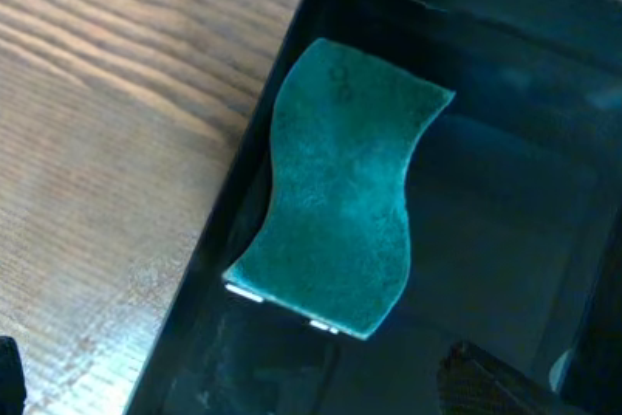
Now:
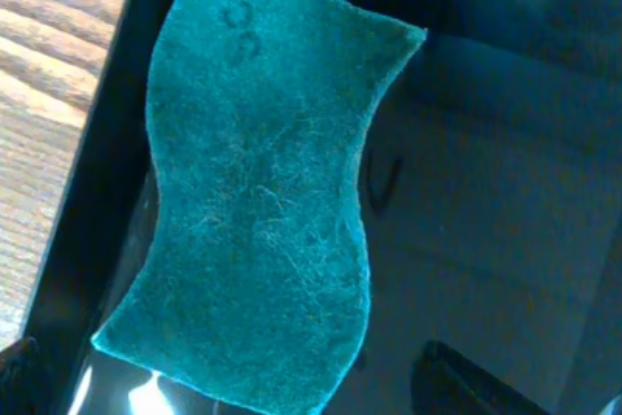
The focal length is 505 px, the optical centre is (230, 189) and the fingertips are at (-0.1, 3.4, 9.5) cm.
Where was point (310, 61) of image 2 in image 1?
[382, 105]
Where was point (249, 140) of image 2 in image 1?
[342, 150]
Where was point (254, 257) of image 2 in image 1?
[340, 224]
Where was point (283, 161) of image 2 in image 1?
[361, 166]
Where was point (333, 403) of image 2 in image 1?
[382, 324]
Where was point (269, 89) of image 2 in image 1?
[357, 120]
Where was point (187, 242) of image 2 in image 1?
[295, 212]
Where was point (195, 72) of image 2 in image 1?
[308, 105]
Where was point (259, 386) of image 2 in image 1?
[338, 307]
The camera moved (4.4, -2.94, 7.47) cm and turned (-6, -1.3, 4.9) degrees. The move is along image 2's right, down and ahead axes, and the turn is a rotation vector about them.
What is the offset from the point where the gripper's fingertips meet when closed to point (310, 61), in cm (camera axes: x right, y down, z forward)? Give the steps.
Same point in image 1: (382, 105)
Lens distortion: small
Corrected for the turn = (382, 105) rotated by (6, 1.3, -4.9) degrees = (388, 35)
Parallax in x = 388 - 310 = 78 px
Pixels from centre = 388 - 230 = 158 px
Depth = (focal length × move right - pixels from centre × move ahead) / parallax = (505 × 4.4 - 158 × 7.47) / 78 = (2222 - 1180.26) / 78 = 1041.74 / 78 = 13.4 cm
Right of the camera = (x - centre x) × depth / focal length = (310 - 230) × 13.4 / 505 = 2.1 cm
Down from the camera = (y - centre y) × depth / focal length = (61 - 189) × 13.4 / 505 = -3.4 cm
From the fingertips = (right, down, depth) - fingertips = (2.1, -3.4, 13.4) - (-0.1, 3.4, 9.5) = (2.2, -6.8, 3.9) cm
Is that point where the fingertips would close? no
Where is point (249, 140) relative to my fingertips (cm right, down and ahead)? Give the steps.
Same point in image 1: (342, 150)
Lens distortion: small
Corrected for the turn = (342, 150) rotated by (6, 1.3, -4.9) degrees = (350, 86)
Parallax in x = 350 - 249 = 101 px
Pixels from centre = 350 - 230 = 120 px
Depth = (focal length × move right - pixels from centre × move ahead) / parallax = (505 × 4.4 - 120 × 7.47) / 101 = (2222 - 896.4) / 101 = 1325.6 / 101 = 13.1 cm
Right of the camera = (x - centre x) × depth / focal length = (249 - 230) × 13.1 / 505 = 0.5 cm
Down from the camera = (y - centre y) × depth / focal length = (140 - 189) × 13.1 / 505 = -1.3 cm
From the fingertips = (right, down, depth) - fingertips = (0.5, -1.3, 13.1) - (-0.1, 3.4, 9.5) = (0.6, -4.7, 3.6) cm
Is that point where the fingertips would close? no
